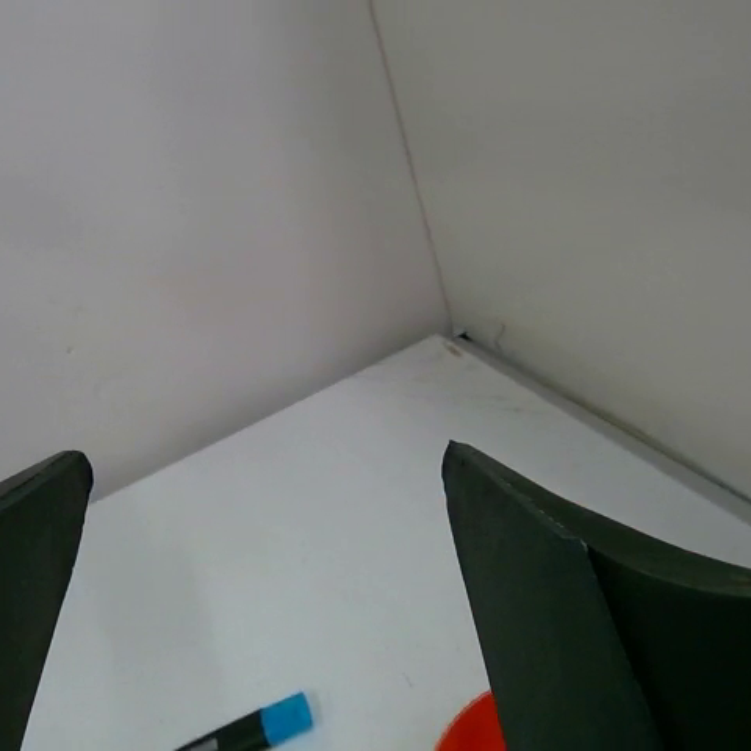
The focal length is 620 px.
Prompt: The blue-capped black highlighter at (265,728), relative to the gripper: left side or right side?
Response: Left

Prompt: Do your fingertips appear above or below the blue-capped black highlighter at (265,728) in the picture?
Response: Above

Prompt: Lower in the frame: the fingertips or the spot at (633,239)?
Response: The fingertips

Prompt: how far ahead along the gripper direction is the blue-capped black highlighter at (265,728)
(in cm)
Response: Approx. 0.6 centimetres

